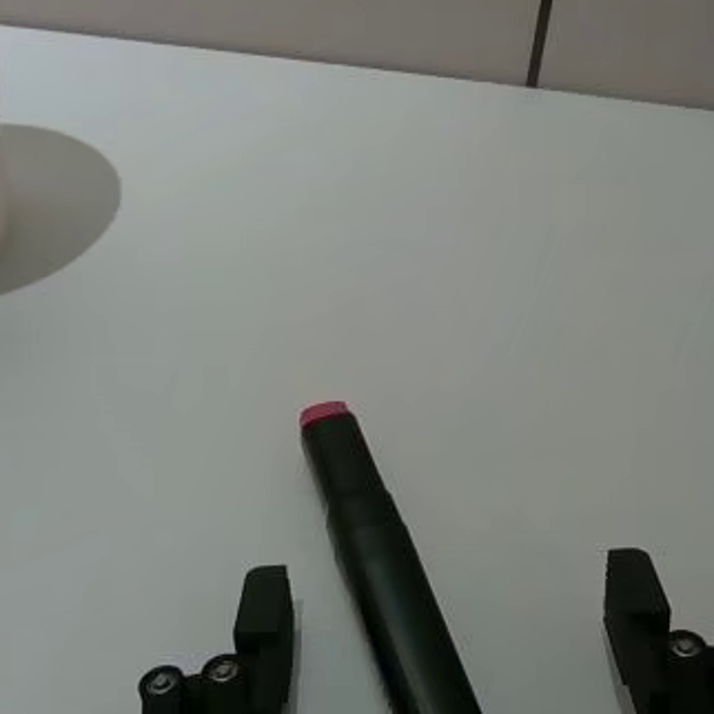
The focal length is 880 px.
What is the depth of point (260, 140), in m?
0.320
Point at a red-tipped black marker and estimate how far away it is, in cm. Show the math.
Position in the image: (360, 508)
Endpoints: (355, 607), (425, 579)
Span in pixels = √((425 - 355)² + (607 - 579)²) = 75 px
Real span ≈ 1.5 cm
Distance = focal length × real span / span in pixels = 880 × 1.5 / 75 = 17.6 cm
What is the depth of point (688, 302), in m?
0.273
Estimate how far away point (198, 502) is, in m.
0.214
